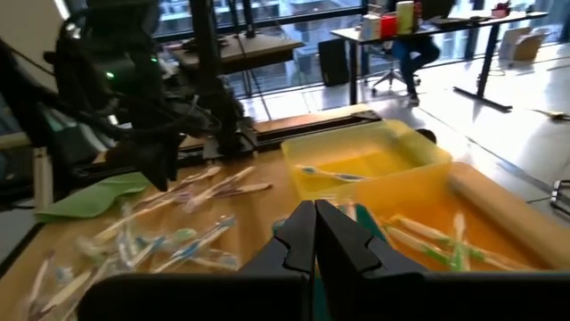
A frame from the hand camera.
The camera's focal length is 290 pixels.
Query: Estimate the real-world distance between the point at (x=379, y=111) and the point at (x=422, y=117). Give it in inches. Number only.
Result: 17.3
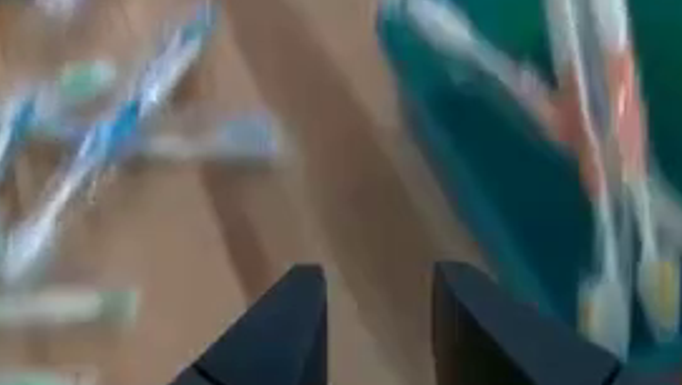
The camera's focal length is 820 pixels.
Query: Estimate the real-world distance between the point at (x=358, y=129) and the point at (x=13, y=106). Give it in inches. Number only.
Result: 6.9
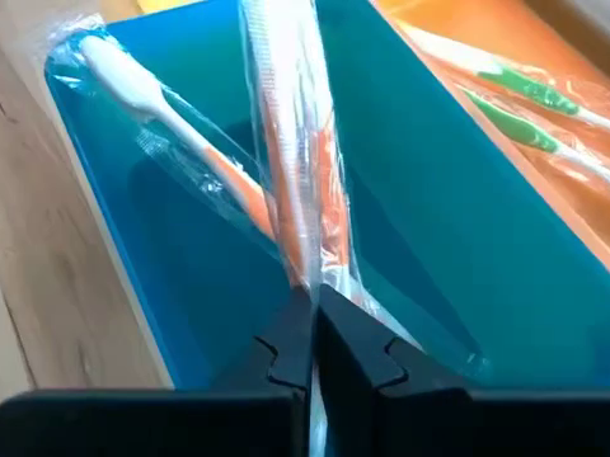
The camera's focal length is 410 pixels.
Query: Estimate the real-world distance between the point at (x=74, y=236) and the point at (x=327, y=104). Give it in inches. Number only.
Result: 5.1
